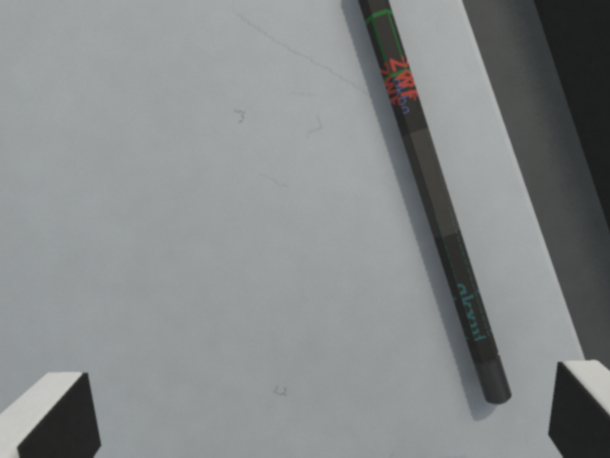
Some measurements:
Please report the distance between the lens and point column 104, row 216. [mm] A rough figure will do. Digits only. 144
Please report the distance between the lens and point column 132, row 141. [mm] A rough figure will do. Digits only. 140
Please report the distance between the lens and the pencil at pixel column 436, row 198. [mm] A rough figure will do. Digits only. 126
